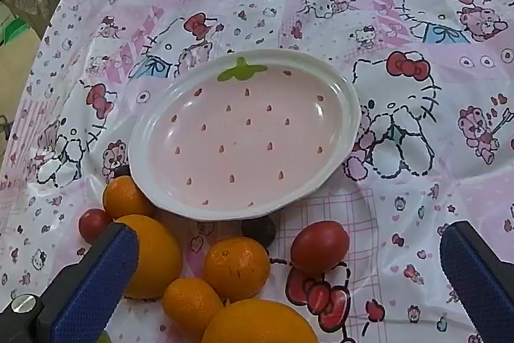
Vertical direction of the plate @ (249, 131) from the red tomato @ (322, 245) in the frame: up
Pushing the red tomato @ (322, 245) to the plate @ (249, 131) moves it, in depth from the camera, farther
